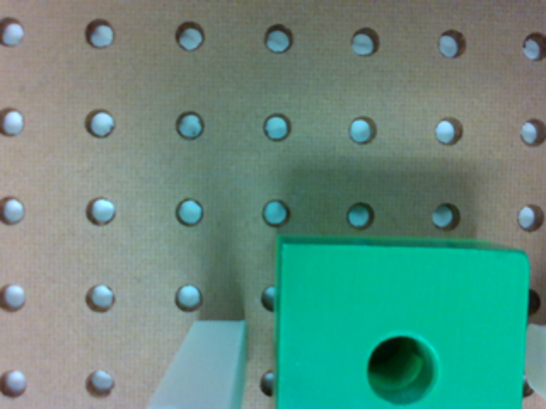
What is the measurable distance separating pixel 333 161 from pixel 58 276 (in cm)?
8.6

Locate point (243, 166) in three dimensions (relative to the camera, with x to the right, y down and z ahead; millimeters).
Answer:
(-9, -11, 152)

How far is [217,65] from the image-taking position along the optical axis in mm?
151

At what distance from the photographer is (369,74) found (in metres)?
0.153

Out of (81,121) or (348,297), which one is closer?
(348,297)

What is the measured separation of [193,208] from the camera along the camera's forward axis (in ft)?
0.506

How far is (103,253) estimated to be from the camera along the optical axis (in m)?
0.152

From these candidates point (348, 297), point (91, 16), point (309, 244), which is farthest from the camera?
point (91, 16)

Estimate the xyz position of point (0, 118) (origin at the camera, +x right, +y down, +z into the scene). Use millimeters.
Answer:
(-78, -24, 150)

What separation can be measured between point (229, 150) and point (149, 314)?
2.10 inches

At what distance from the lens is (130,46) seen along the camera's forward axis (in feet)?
0.491

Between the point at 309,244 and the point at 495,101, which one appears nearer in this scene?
the point at 309,244

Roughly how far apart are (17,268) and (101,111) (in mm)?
51

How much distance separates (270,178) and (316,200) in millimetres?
15

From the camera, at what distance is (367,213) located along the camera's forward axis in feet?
0.514

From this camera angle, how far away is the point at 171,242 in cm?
15.3

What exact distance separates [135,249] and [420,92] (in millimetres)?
95

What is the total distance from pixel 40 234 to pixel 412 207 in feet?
0.355

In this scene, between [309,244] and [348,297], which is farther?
[348,297]

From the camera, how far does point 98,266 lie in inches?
6.00

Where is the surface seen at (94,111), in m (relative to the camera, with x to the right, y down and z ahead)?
(-0.051, -0.026, 0.150)

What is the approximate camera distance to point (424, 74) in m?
0.153

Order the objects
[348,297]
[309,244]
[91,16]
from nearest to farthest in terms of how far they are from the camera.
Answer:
[309,244]
[348,297]
[91,16]
